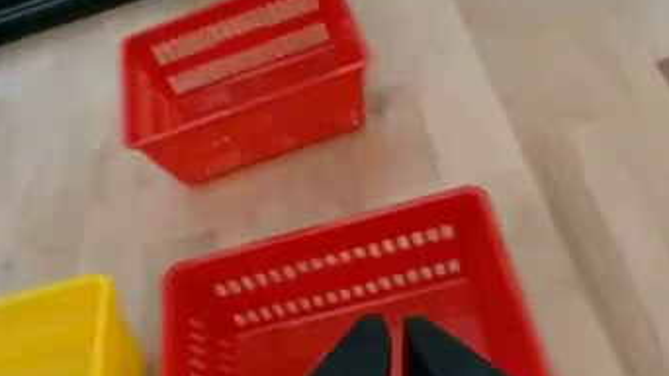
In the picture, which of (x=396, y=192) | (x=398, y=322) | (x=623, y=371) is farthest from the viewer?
(x=396, y=192)

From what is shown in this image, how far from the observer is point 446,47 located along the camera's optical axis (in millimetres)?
435

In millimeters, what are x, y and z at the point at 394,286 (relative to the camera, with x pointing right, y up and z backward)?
(30, -49, -313)

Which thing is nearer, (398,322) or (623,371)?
(623,371)

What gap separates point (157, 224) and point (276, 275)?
0.435 feet

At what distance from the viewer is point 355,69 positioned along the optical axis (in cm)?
36.2

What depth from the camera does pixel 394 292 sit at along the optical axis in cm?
31.5

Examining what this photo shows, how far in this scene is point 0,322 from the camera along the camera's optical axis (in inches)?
12.02

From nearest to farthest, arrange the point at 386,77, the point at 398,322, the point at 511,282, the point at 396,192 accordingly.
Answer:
the point at 511,282 < the point at 398,322 < the point at 396,192 < the point at 386,77

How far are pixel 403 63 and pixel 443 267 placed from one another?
178mm

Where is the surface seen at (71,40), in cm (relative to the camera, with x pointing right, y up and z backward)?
(-22.8, 12.7, -56.2)

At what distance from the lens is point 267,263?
29.5 centimetres

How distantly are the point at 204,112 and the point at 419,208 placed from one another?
0.221 metres

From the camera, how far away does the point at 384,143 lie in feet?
1.296

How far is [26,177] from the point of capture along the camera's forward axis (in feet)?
1.515

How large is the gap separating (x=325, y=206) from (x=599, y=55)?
0.636ft

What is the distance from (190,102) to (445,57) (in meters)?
0.180

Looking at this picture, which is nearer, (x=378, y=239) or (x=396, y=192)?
(x=378, y=239)

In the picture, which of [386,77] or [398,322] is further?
[386,77]

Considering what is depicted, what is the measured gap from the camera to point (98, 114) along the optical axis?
487 millimetres

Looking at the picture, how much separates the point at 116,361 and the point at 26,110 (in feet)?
0.996

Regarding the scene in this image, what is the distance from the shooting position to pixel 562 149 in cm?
35.8

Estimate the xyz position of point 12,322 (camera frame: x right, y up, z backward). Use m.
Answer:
(-0.158, -0.066, -0.306)
